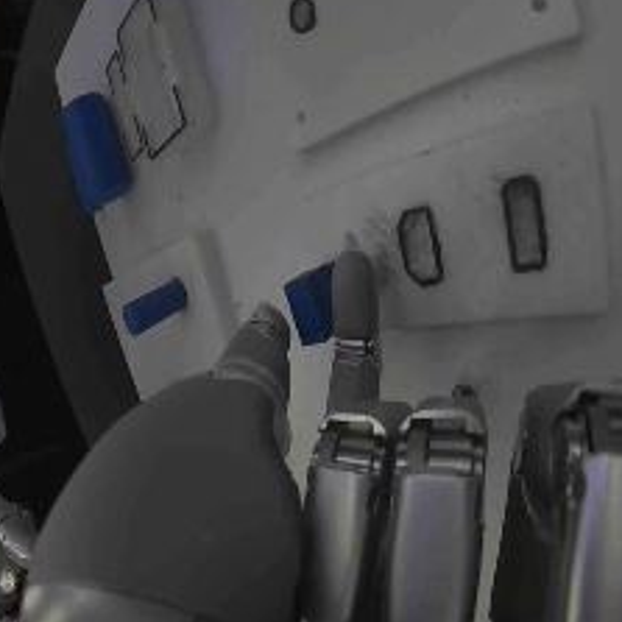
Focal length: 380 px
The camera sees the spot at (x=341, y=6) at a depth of 123 millimeters.
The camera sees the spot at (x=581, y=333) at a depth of 114 millimeters.
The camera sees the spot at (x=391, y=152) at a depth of 139 millimeters.
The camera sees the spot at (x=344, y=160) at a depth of 152 millimeters.
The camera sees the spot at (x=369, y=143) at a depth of 144 millimeters.
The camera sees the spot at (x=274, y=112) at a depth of 164 millimeters.
